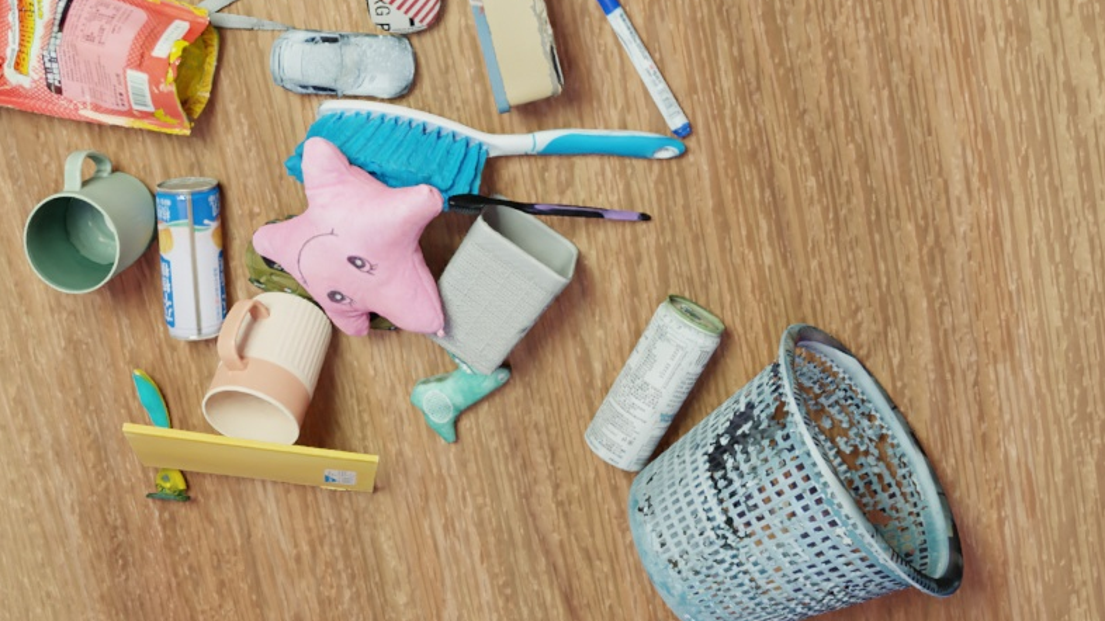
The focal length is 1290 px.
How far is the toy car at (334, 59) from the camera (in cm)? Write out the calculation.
Edges: (269, 59), (416, 69)
Actual span ≈ 12.2 cm
Apparent span = √((416 − 269)² + (69 − 59)²) = 147 px
Distance from the camera = focal length × actual span / apparent span = 1290 × 12.2 / 147 = 107.1 cm
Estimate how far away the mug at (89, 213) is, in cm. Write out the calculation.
Edges: (127, 173), (51, 288)
Actual span ≈ 11.6 cm
Apparent span = √((127 − 51)² + (288 − 173)²) = 138 px
Distance from the camera = focal length × actual span / apparent span = 1290 × 11.6 / 138 = 108.4 cm
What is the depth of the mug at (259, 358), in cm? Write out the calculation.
Edges: (287, 293), (243, 440)
Actual span ≈ 12.7 cm
Apparent span = √((287 − 243)² + (440 − 293)²) = 153 px
Distance from the camera = focal length × actual span / apparent span = 1290 × 12.7 / 153 = 107.1 cm
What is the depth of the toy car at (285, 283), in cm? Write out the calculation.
Edges: (286, 216), (389, 331)
Actual span ≈ 13.3 cm
Apparent span = √((389 − 286)² + (331 − 216)²) = 154 px
Distance from the camera = focal length × actual span / apparent span = 1290 × 13.3 / 154 = 111.4 cm
